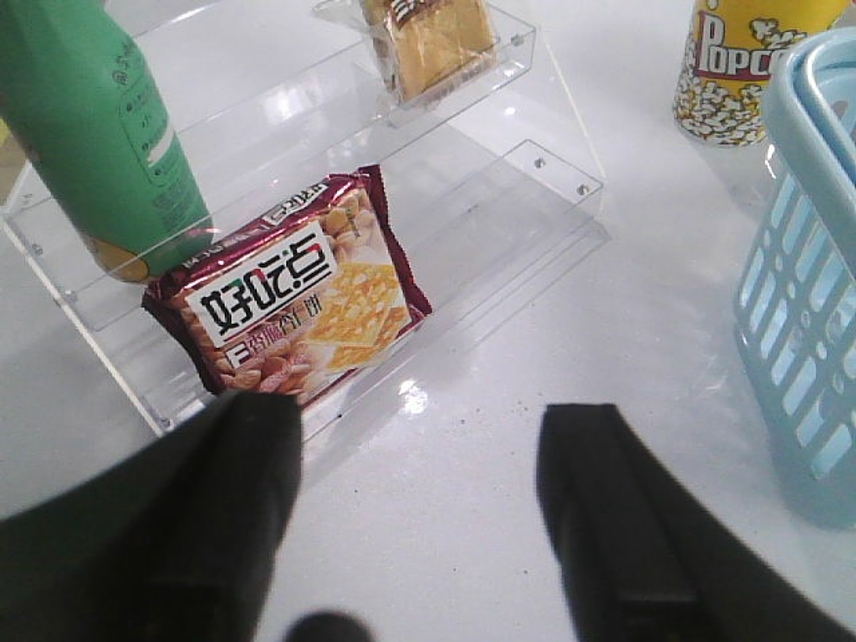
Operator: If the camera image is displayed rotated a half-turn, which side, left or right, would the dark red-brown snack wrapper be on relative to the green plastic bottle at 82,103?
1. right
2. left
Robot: 2
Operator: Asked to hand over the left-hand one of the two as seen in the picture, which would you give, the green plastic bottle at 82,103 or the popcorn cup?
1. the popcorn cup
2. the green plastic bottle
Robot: 2
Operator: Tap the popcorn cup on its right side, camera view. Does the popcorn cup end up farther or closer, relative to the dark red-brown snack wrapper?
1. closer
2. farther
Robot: 1
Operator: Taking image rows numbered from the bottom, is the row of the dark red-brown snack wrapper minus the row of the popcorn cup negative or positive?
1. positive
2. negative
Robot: 2
